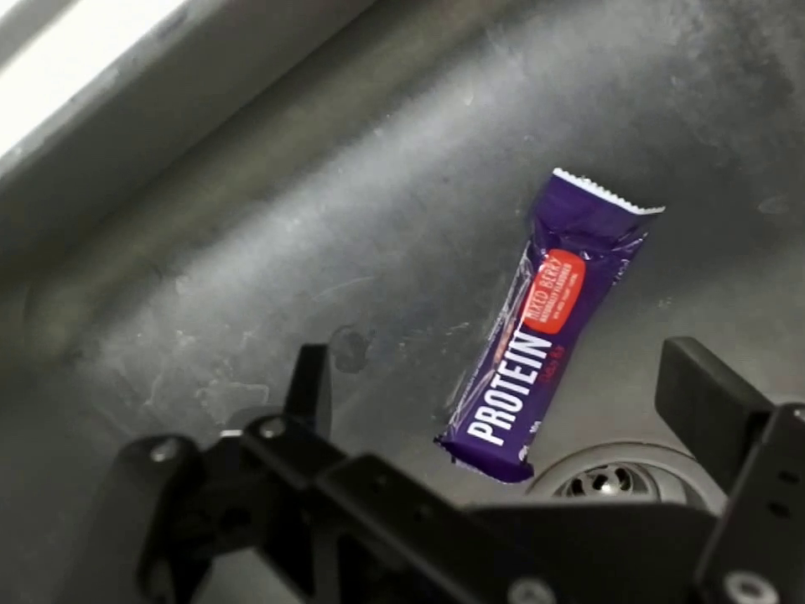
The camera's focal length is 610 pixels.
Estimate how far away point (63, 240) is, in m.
0.24
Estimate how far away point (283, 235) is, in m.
0.28
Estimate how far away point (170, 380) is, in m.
0.30
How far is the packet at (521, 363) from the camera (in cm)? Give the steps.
Real size ≈ 14.0 cm
Opposite edges: (471, 467), (607, 190)
Apparent size = √((607 − 471)² + (467 − 190)²) = 309 px
Distance from the camera = focal length × real size ÷ apparent size = 610 × 14.0 ÷ 309 = 27.6 cm
